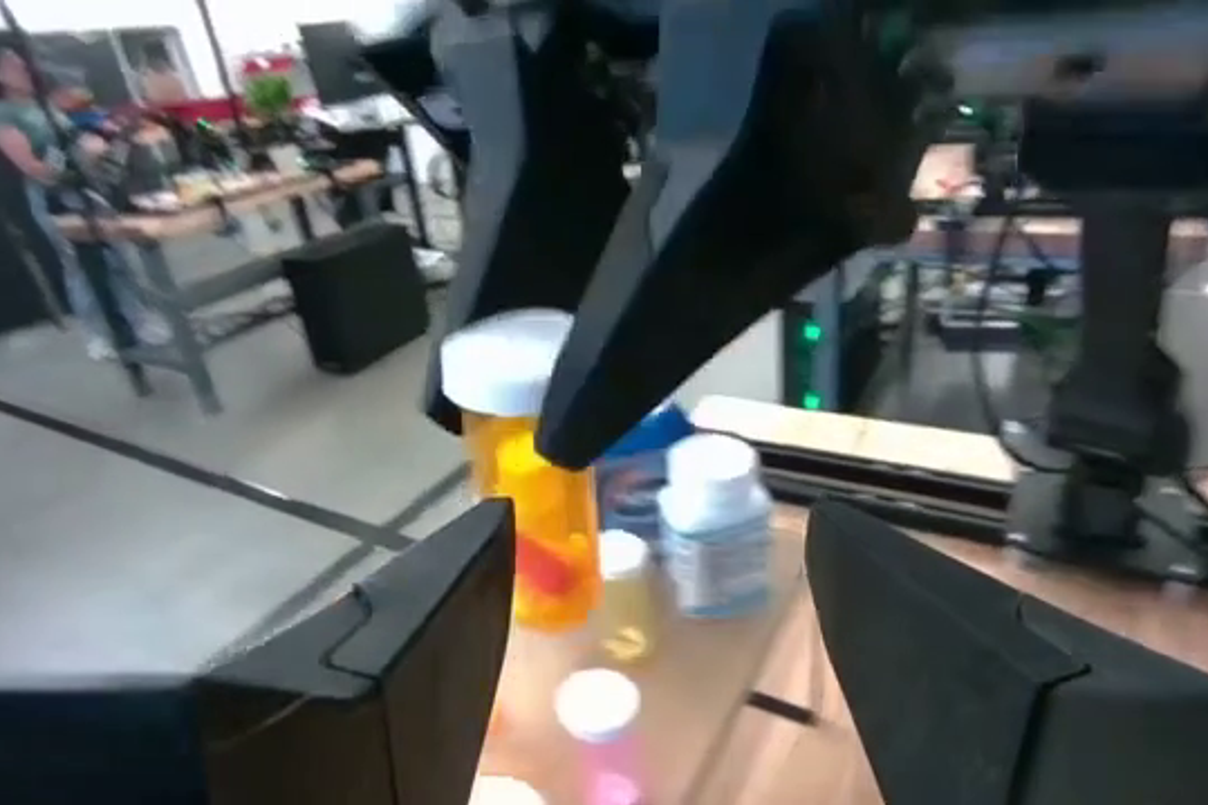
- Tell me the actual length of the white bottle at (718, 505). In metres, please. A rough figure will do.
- 0.09 metres
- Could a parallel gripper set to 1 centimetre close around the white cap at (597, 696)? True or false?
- false
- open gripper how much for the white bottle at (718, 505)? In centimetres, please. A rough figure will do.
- 5 centimetres
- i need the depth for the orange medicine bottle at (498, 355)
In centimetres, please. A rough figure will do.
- 13 centimetres
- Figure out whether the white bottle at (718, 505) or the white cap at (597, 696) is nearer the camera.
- the white cap
